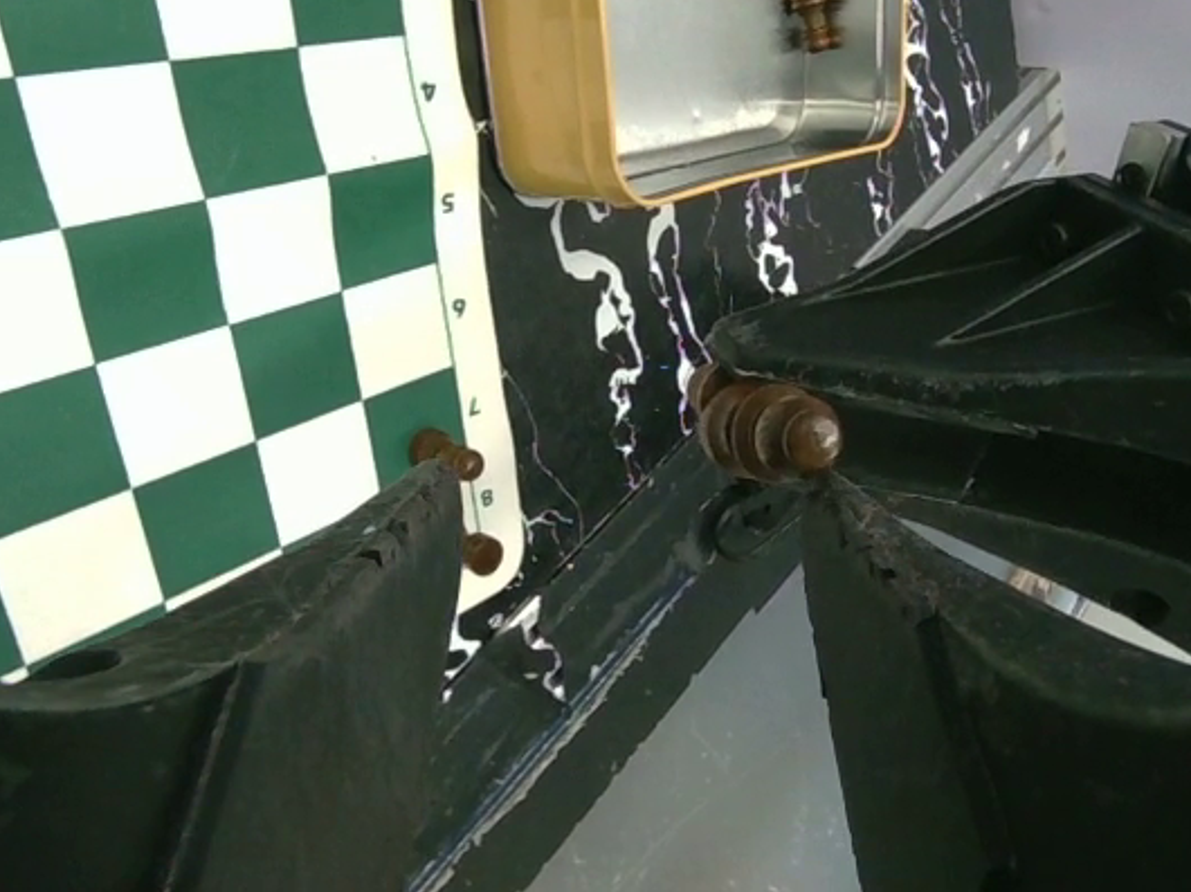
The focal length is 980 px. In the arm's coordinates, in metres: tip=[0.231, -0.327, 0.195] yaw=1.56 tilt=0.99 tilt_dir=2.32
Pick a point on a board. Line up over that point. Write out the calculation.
Board: at (102, 324)
Where the gripper would land: (156, 318)
Offset right in the picture ≈ -0.014 m
Offset up in the picture ≈ 0.001 m
Picture right, in the arm's axes = (cos(yaw), sin(yaw)) = (cos(1.56), sin(1.56)) = (0.011, 1.000)
Picture up, in the arm's axes = (-sin(yaw), cos(yaw)) = (-1.000, 0.011)
Move = offset right · picture right + offset up · picture up = -0.014 · (0.011, 1.000) + 0.001 · (-1.000, 0.011) = (-0.001, -0.014) m
Target = tip + move = (0.231, -0.327) + (-0.001, -0.014) = (0.230, -0.341) m
Distance to move = √((-0.001)² + (-0.014)²) = 0.014 m
Lined up to begin with (within 0.02 m)? 0.014 < 0.02, so yes
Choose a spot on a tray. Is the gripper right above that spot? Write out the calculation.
Tray: at (664, 97)
Where the gripper would land: (156, 318)
Offset right in the picture ≈ 0.199 m
Offset up in the picture ≈ 0.060 m
Picture right, in the arm's axes = (cos(yaw), sin(yaw)) = (cos(1.56), sin(1.56)) = (0.011, 1.000)
Picture up, in the arm's axes = (-sin(yaw), cos(yaw)) = (-1.000, 0.011)
Move = offset right · picture right + offset up · picture up = 0.199 · (0.011, 1.000) + 0.060 · (-1.000, 0.011) = (-0.058, 0.200) m
Target = tip + move = (0.231, -0.327) + (-0.058, 0.200) = (0.173, -0.127) m
Distance to move = √((-0.058)² + 0.200²) = 0.208 m
Lined up (within 0.02 m)? 0.208 ≥ 0.02, so no
